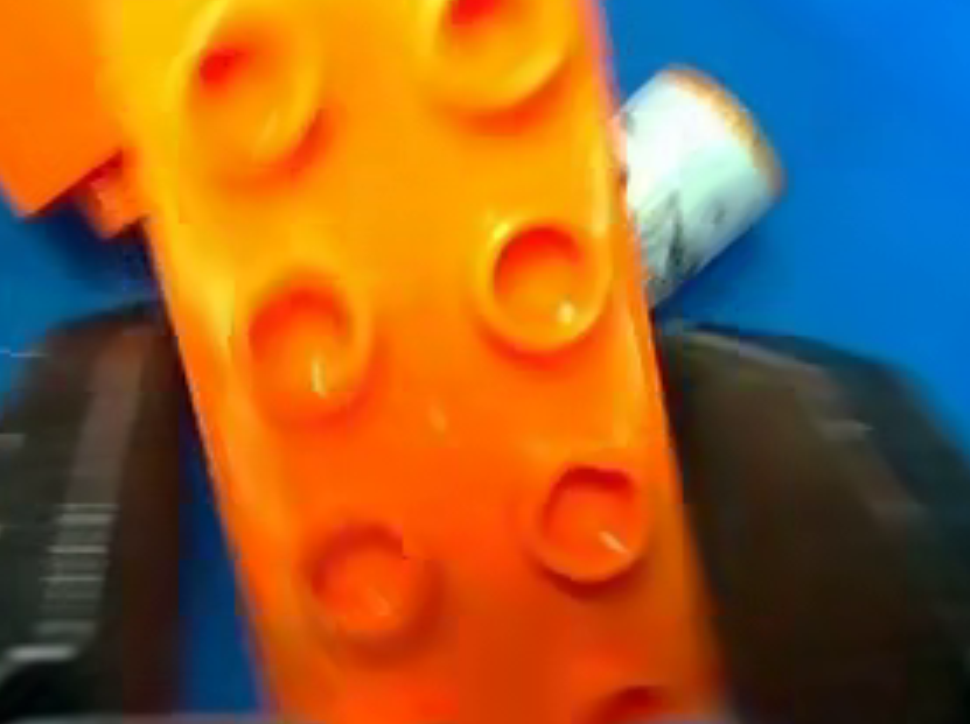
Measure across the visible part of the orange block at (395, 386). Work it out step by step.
True size ≈ 2.9 cm
Opposite edges: (202, 422), (650, 340)
Size in pixels = √((650 - 202)² + (422 - 340)²) = 455 px
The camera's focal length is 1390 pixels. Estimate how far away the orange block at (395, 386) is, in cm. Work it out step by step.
Distance = focal length × true size / size in pixels = 1390 × 2.9 / 455 = 8.9 cm
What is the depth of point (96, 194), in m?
0.092
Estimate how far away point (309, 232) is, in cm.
8.7
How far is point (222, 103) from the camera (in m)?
0.087
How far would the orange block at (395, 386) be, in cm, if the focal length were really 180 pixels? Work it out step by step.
Distance = focal length × true size / size in pixels = 180 × 2.9 / 455 = 1.1 cm
